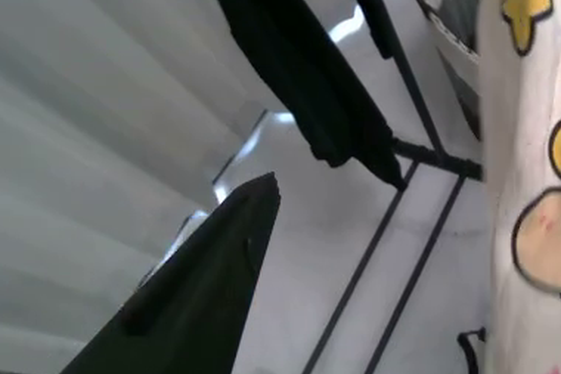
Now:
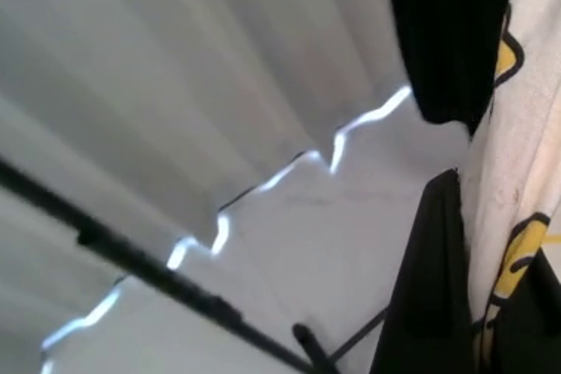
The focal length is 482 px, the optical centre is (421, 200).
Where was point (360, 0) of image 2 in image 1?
[187, 51]
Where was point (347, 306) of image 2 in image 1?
[288, 344]
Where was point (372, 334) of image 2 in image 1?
[322, 360]
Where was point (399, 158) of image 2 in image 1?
[285, 187]
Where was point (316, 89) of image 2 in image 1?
[177, 151]
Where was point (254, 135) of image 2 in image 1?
[130, 219]
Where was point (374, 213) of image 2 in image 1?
[281, 247]
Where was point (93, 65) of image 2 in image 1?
out of view
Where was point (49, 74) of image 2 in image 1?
out of view
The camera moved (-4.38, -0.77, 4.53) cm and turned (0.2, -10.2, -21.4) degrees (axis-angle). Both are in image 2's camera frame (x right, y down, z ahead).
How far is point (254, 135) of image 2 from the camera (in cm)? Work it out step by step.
In image 1: (130, 219)
Lens distortion: small
With the camera's turn undone = (130, 219) rotated by (-0.2, 10.2, 21.4) degrees = (246, 135)
Disparity in x = 246 - 254 = -8 px, too small to triangulate
Depth ≈ 135.6 cm
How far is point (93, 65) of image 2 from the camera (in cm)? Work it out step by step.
In image 1: out of view, so can't triangulate
Depth ≈ 100.5 cm
